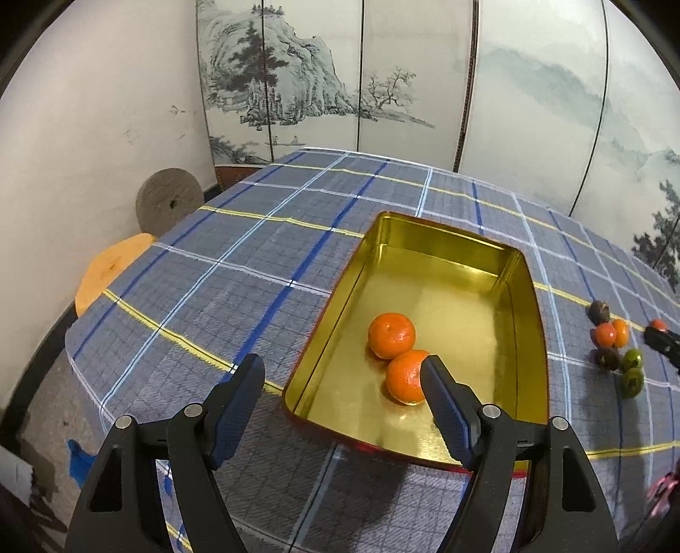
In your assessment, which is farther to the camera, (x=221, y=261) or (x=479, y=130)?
(x=479, y=130)

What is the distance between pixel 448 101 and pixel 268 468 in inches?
39.92

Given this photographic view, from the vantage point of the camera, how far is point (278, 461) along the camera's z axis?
0.148 meters

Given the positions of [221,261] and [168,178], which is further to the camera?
[168,178]

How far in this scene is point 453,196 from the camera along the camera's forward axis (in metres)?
0.438

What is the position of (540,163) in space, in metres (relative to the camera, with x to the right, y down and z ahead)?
(0.694, -0.428, 0.629)

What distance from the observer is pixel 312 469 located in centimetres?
14.6

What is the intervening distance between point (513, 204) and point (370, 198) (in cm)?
31.7

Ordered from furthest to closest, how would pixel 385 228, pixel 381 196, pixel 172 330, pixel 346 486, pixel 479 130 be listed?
pixel 479 130, pixel 381 196, pixel 385 228, pixel 172 330, pixel 346 486

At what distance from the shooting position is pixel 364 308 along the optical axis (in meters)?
0.246

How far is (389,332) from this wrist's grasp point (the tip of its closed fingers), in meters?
0.073

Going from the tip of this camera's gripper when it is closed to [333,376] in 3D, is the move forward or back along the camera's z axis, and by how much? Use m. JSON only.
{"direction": "forward", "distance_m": 0.067}

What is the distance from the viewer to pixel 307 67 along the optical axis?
2.848ft

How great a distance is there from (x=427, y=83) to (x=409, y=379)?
3.179 feet

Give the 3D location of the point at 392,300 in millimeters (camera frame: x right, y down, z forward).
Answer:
(52, 13, 253)

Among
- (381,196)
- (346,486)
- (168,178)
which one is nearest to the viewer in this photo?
(346,486)

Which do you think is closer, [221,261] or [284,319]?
[284,319]

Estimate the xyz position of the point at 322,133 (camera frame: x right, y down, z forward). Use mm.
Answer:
(-86, -739, 1096)

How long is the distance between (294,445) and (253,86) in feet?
4.865

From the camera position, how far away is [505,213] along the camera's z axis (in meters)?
0.408

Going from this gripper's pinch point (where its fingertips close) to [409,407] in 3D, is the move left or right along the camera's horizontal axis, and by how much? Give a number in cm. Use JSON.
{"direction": "right", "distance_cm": 5.3}

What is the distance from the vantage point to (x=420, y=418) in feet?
0.562

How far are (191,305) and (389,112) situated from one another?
101.5 cm

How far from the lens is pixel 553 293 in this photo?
263 mm

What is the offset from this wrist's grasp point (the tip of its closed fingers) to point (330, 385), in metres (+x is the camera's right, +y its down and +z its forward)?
(-0.007, 0.040, 0.061)

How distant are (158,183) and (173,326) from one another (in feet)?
4.507

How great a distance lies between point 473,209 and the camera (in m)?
0.406
